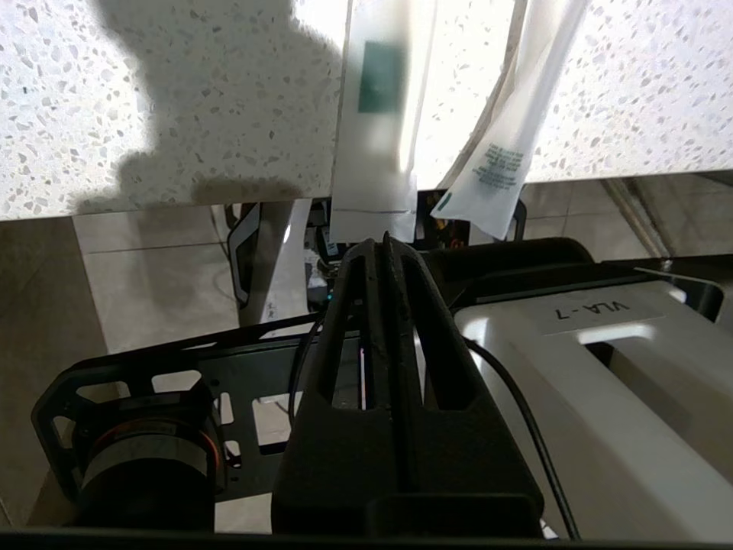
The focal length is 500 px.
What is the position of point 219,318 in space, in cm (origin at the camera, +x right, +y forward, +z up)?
(-35.3, 118.3, -10.4)

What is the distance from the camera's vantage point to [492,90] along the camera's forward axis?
23.1cm

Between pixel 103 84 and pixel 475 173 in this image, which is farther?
pixel 475 173

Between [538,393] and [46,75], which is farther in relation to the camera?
[538,393]

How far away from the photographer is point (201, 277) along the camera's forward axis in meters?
1.12

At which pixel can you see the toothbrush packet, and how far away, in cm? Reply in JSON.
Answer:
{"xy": [377, 114], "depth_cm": 22.0}

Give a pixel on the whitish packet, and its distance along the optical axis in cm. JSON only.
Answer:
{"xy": [500, 152], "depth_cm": 22.0}

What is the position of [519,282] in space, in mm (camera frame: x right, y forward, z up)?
(128, 426, -6)

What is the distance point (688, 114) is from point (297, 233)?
2.216ft

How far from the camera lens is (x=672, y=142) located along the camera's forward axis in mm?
264

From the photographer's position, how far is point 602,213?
1.26m

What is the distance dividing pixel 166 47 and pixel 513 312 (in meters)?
0.30

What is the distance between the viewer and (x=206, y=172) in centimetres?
21.5

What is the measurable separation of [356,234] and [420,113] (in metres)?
0.06

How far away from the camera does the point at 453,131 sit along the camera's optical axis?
235mm

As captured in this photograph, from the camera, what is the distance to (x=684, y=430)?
353mm

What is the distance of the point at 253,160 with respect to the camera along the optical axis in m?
0.22

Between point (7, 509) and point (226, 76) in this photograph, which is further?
point (7, 509)

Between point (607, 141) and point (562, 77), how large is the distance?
44 millimetres
